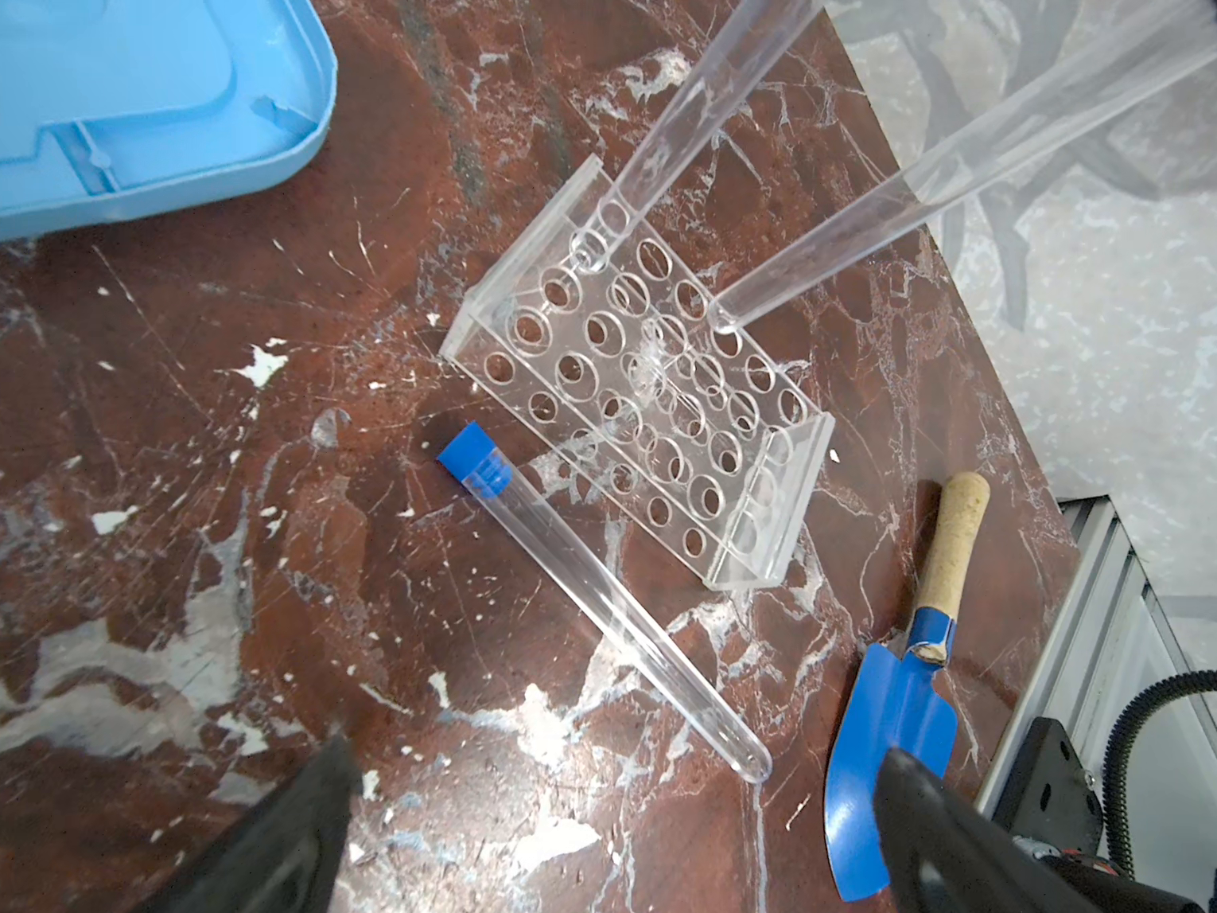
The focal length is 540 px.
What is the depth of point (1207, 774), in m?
0.413
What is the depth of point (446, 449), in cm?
16.2
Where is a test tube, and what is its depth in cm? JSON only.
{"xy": [472, 459], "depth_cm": 16.4}
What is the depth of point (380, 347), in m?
0.169
